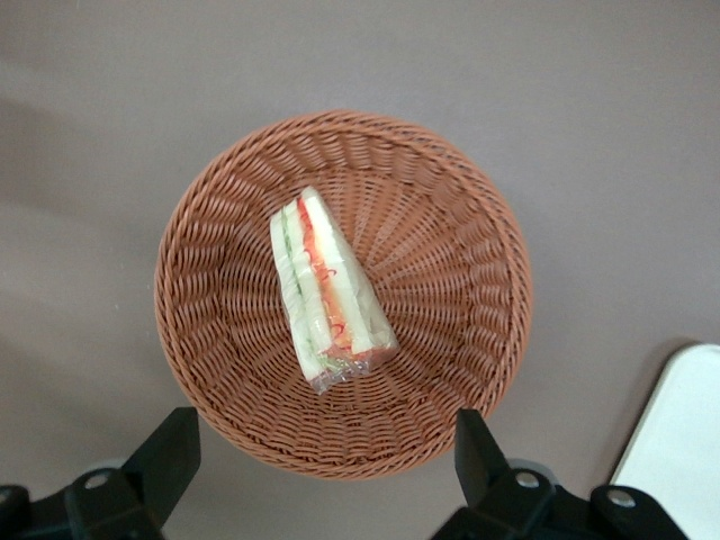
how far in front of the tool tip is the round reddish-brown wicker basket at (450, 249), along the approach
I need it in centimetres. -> 21.6 centimetres
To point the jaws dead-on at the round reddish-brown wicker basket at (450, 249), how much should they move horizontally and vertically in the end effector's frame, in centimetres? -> right by 8.7 centimetres, then up by 4.0 centimetres
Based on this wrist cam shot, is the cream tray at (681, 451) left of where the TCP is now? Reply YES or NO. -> NO
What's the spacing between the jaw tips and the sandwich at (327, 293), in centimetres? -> 12.9 centimetres
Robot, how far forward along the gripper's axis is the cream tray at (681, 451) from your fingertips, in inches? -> 8.7 inches
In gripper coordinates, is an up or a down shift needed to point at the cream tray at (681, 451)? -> down
